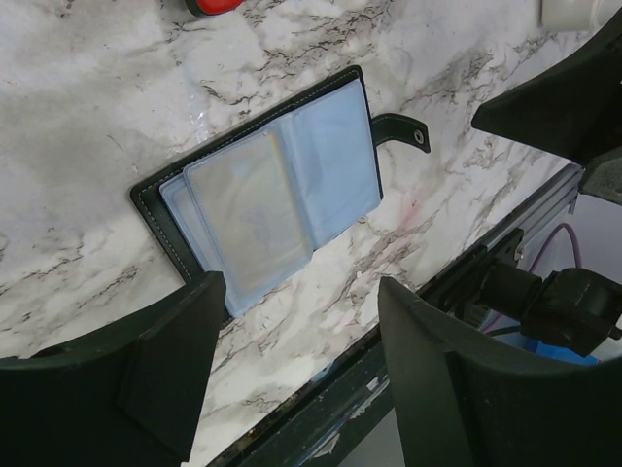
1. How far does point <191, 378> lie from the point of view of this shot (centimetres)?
11.3 centimeters
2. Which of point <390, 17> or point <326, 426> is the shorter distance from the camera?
point <390, 17>
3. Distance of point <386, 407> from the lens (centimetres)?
44.0 centimeters
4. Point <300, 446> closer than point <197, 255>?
no
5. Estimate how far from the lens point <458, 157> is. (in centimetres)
36.7 centimeters
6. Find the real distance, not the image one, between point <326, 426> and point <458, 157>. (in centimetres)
29.2 centimeters
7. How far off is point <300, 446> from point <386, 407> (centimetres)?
13.0 centimeters
